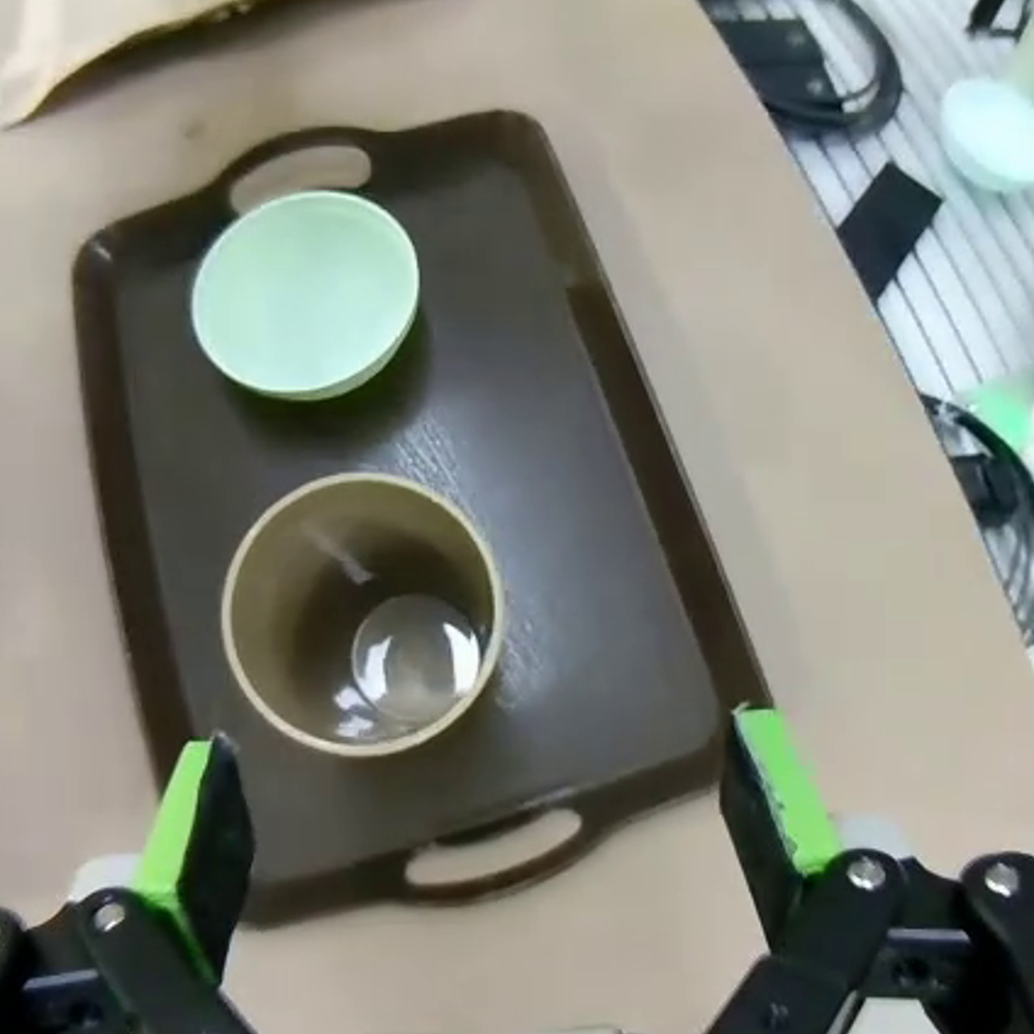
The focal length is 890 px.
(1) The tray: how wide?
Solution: 28.3 cm
